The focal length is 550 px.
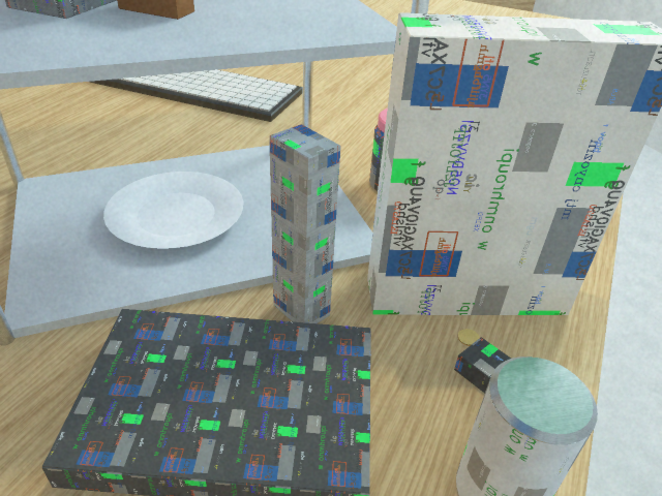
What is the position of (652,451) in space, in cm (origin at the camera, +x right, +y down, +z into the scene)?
(87.3, 55.2, 149.8)

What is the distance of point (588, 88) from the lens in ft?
1.373

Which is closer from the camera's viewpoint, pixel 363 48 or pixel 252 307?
pixel 363 48

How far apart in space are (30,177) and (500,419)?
67.1cm

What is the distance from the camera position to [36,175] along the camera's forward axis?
2.423 ft

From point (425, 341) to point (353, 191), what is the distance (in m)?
0.272

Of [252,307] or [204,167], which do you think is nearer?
[252,307]

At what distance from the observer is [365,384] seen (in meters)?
0.459

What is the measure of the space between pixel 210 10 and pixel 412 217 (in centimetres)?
27.1

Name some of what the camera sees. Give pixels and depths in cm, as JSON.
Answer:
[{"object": "book", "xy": [220, 409], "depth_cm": 43.4}, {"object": "box", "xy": [303, 221], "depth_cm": 46.0}, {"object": "keyboard", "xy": [216, 91], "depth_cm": 93.8}, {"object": "plate", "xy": [173, 210], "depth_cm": 66.4}]

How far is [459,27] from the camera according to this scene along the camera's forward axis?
1.341 ft

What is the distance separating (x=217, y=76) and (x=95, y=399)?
698 millimetres

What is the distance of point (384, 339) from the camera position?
1.763ft

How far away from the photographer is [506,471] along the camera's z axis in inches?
13.90

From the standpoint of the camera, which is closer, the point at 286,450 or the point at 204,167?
the point at 286,450

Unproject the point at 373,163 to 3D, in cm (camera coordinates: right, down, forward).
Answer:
(5.6, -11.1, 72.3)

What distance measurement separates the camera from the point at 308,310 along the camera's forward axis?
526 mm

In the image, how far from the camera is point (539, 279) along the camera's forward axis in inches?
21.30
